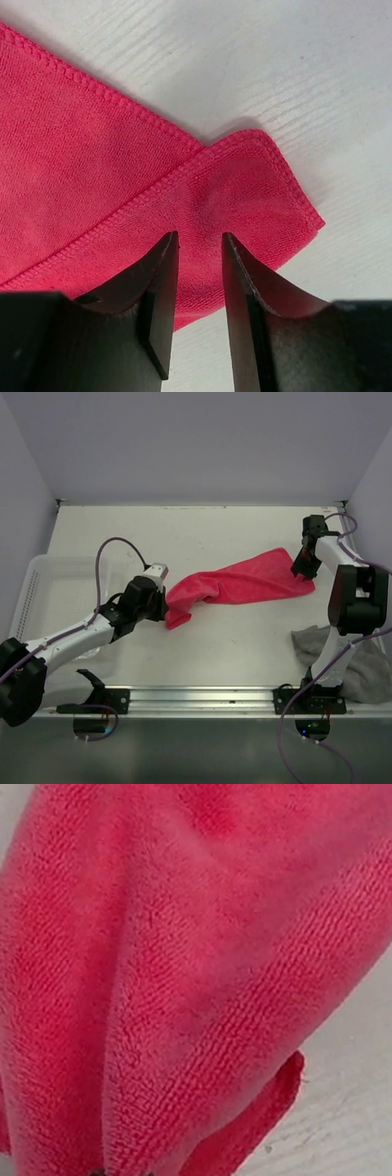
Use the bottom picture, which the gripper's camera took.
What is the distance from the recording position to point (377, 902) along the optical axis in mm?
187

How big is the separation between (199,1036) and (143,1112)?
0.024 m

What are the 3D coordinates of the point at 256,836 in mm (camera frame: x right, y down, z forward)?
(17, -41, 202)

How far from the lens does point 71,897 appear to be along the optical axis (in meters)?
0.184

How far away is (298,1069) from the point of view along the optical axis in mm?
222

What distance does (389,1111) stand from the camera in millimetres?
238

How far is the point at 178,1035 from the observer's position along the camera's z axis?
0.528 feet

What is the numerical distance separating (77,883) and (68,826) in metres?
0.016

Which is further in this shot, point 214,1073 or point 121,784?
point 121,784

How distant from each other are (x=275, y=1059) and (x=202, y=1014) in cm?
2.3

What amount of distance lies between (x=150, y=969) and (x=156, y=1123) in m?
0.042

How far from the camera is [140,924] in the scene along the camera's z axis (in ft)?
0.589

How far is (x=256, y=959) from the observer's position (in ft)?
0.574

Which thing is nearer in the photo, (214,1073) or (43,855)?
(214,1073)

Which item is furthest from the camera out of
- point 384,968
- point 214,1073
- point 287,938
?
point 384,968

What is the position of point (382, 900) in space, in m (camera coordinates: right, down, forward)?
(0.050, -0.021, 0.188)

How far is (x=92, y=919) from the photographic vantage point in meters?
0.184

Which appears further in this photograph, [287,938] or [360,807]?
[360,807]

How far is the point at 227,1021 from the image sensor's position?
0.163 meters

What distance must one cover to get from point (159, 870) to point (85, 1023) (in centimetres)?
4.7

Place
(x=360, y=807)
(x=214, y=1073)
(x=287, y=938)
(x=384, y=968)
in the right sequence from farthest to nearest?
(x=384, y=968) → (x=360, y=807) → (x=287, y=938) → (x=214, y=1073)

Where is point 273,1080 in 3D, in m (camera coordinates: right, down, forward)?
(0.024, 0.031, 0.207)
